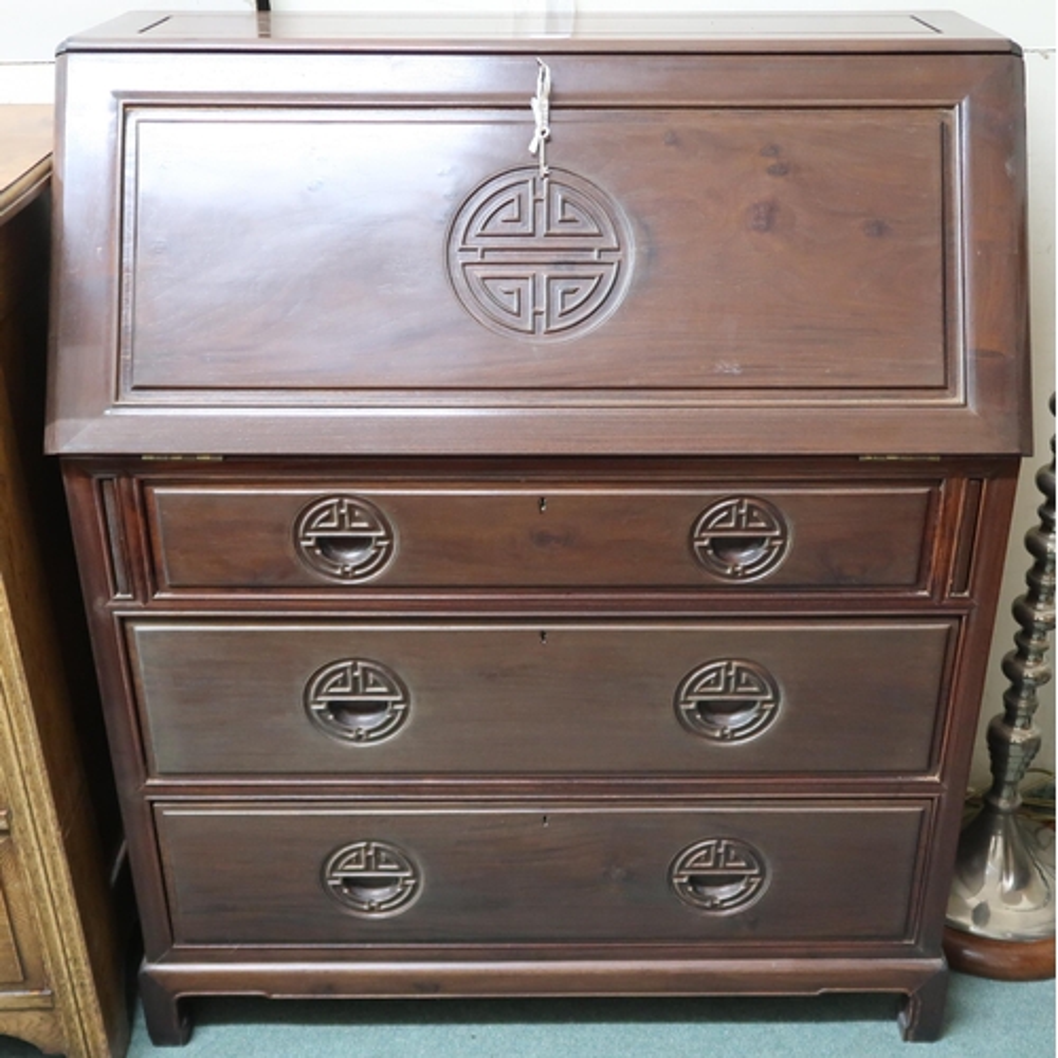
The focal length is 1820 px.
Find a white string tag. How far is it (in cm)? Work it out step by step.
Pixel: (542, 117)
Edges: (540, 174), (542, 60)
Size in the image = sqrt((542 - 540)^2 + (174 - 60)^2) = 114 px
Physical size ≈ 10.5 cm
Depth = focal length * physical size / size in the image = 1820 * 10.5 / 114 = 167.6 cm
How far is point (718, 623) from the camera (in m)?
1.771
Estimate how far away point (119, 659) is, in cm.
176.7
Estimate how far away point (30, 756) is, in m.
1.759
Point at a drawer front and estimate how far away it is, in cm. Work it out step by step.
Pixel: (540, 695)
Edges: (140, 695), (940, 695)
Size in the image = 940 - 140 = 800 px
Physical size ≈ 79.3 cm
Depth = focal length * physical size / size in the image = 1820 * 79.3 / 800 = 180.4 cm
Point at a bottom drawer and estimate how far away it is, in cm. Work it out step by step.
Pixel: (538, 872)
Edges: (170, 879), (913, 872)
Size in the image = sqrt((913 - 170)^2 + (879 - 872)^2) = 743 px
Physical size ≈ 77.7 cm
Depth = focal length * physical size / size in the image = 1820 * 77.7 / 743 = 190.3 cm
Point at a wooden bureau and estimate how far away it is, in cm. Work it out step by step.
Pixel: (540, 489)
Edges: (540, 41), (549, 989)
Size in the image = sqrt((549 - 540)^2 + (989 - 41)^2) = 948 px
Physical size ≈ 88.8 cm
Depth = focal length * physical size / size in the image = 1820 * 88.8 / 948 = 170.5 cm
